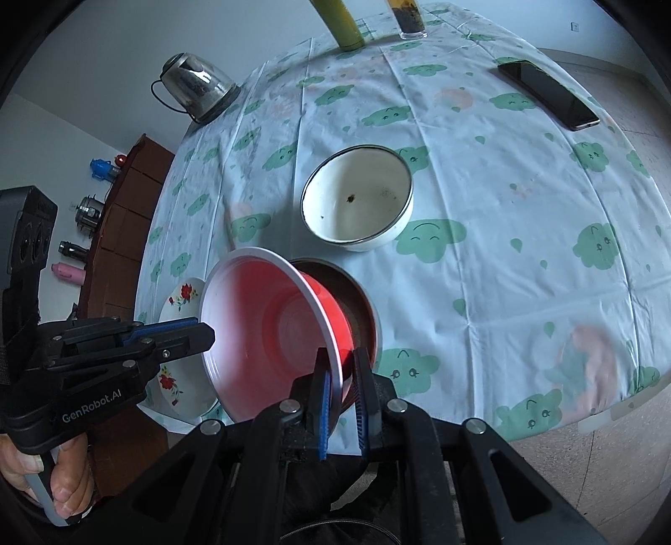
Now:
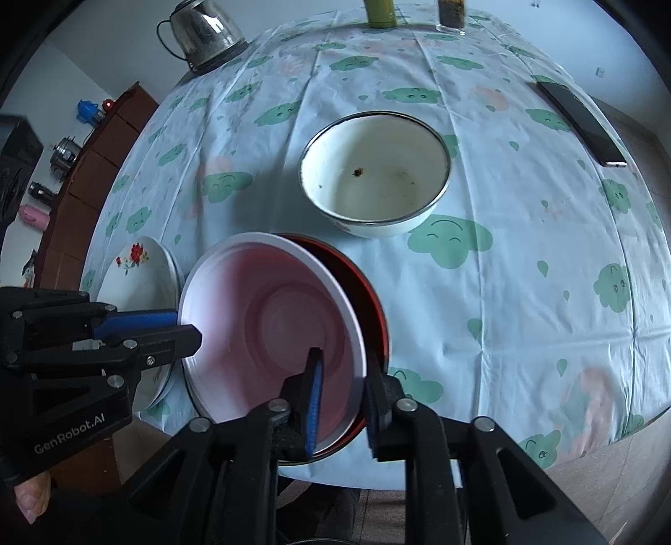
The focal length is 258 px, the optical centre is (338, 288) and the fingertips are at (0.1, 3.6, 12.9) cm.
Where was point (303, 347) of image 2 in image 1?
[314, 348]
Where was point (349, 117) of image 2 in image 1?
[331, 158]
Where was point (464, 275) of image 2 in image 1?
[444, 265]
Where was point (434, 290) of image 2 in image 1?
[421, 282]
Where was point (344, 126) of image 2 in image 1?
[330, 165]
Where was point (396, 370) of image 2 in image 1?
[400, 350]
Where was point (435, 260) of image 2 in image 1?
[419, 258]
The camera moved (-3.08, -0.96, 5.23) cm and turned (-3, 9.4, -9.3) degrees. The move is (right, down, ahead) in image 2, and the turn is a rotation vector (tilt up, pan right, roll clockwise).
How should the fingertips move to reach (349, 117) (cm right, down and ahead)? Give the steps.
Same point in image 1: (331, 158)
Lens distortion: noticeable, but triangulation still works here
With the camera's turn undone = (331, 158) rotated by (3, -9.4, 9.3) degrees = (311, 136)
Disparity in x = 311 − 349 = -38 px
Pixels from centre = 311 − 338 = -27 px
Depth = (focal length × move right − pixels from centre × move ahead) ÷ disparity = (258 × (-3.08) − (-27) × 5.23) ÷ (-38) = (-794.64 − (-141.21)) ÷ (-38) = -653.43 ÷ (-38) = 17.2 cm
Right of the camera ≈ 0.9 cm
Down from the camera ≈ -13.6 cm
Offset = (right, down, depth) − fingertips = (0.9, -13.6, 17.2) − (0.1, 3.6, 12.9) = (0.8, -17.2, 4.3) cm
Between the fingers? no
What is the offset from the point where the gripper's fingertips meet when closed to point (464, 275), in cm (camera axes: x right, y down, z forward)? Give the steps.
Same point in image 1: (444, 265)
Lens distortion: small
With the camera's turn undone = (444, 265) rotated by (3, -9.4, 9.3) degrees = (401, 266)
Disparity in x = 401 − 464 = -63 px
Pixels from centre = 401 − 338 = 63 px
Depth = (focal length × move right − pixels from centre × move ahead) ÷ disparity = (258 × (-3.08) − 63 × 5.23) ÷ (-63) = (-794.64 − 329.49) ÷ (-63) = -1124.13 ÷ (-63) = 17.8 cm
Right of the camera ≈ 9.5 cm
Down from the camera ≈ -1.0 cm
Offset = (right, down, depth) − fingertips = (9.5, -1.0, 17.8) − (0.1, 3.6, 12.9) = (9.4, -4.6, 4.9) cm
Between the fingers? no
